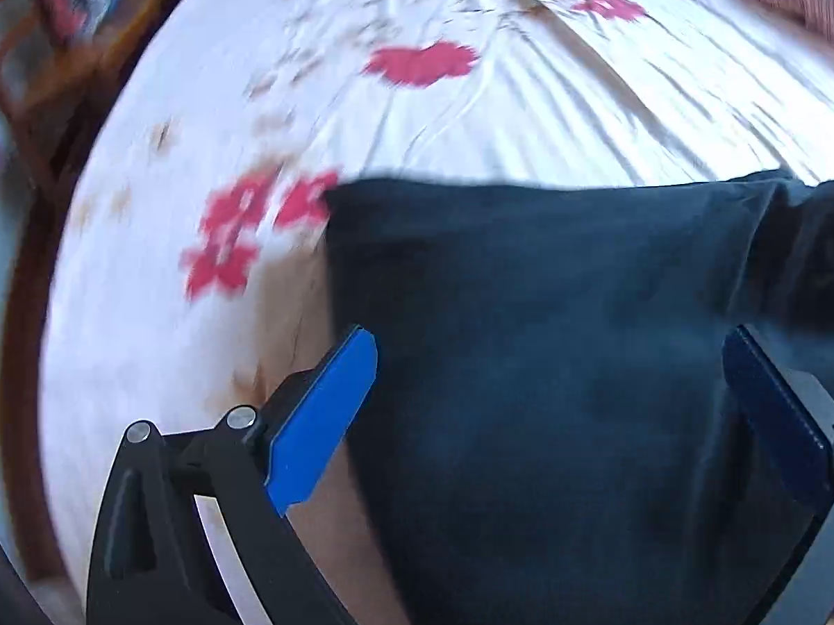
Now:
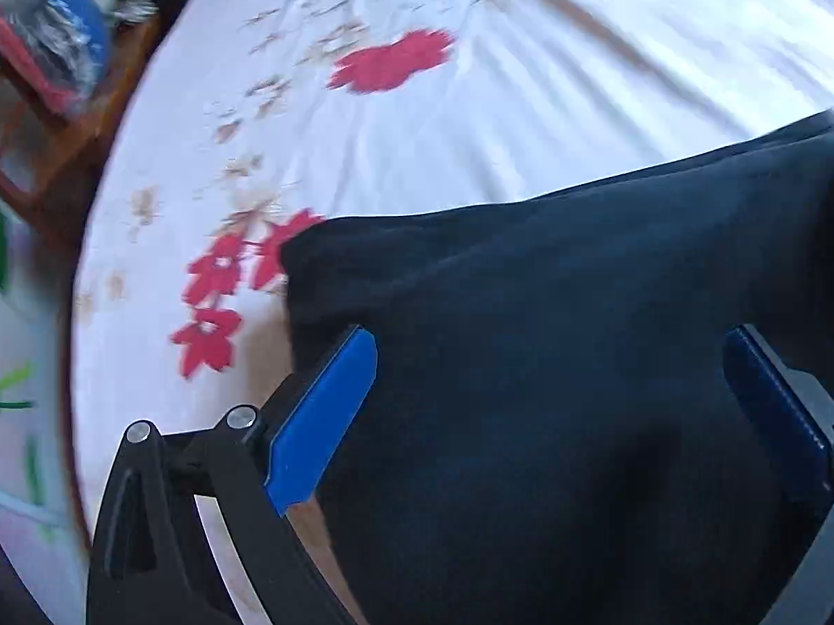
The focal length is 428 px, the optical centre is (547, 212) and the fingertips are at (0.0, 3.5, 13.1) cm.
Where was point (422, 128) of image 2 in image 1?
[447, 125]
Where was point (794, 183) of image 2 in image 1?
[751, 206]
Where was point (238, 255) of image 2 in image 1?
[262, 196]
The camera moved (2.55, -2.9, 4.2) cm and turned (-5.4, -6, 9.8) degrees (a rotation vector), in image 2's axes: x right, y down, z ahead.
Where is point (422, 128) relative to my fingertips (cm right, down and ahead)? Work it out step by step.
Match in image 1: (447, 125)
Lens distortion: small
Corrected for the turn = (447, 125) rotated by (5.4, 6, -9.8) degrees = (475, 99)
Parallax in x = 475 - 422 = 53 px
Pixels from centre = 475 - 547 = -72 px
Depth = (focal length * move right - pixels from centre * move ahead) / parallax = (428 * 2.55 - (-72) * 4.2) / 53 = (1091.4 - (-302.4)) / 53 = 1393.8 / 53 = 26.3 cm
Right of the camera ~ -8.0 cm
Down from the camera ~ -5.3 cm
Offset = (right, down, depth) - fingertips = (-8.0, -5.3, 26.3) - (0.0, 3.5, 13.1) = (-8.0, -8.8, 13.2) cm
Would the fingertips close on that exact spot? no
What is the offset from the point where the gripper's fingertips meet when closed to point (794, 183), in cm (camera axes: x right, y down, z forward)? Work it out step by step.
Match in image 1: (751, 206)
Lens distortion: large, but it has little effect on this depth
Corrected for the turn = (751, 206) rotated by (5.4, 6, -9.8) degrees = (803, 123)
Parallax in y = 123 - 183 = -60 px
Pixels from centre = 123 - 212 = -89 px
Depth = (focal length * move down - pixels from centre * move ahead) / parallax = (428 * (-2.9) - (-89) * 4.2) / (-60) = (-1241.2 - (-373.8)) / (-60) = -867.4 / (-60) = 14.5 cm
Right of the camera ~ 9.5 cm
Down from the camera ~ -1.1 cm
Offset = (right, down, depth) - fingertips = (9.5, -1.1, 14.5) - (0.0, 3.5, 13.1) = (9.5, -4.6, 1.4) cm
Would the fingertips close on that exact spot? no
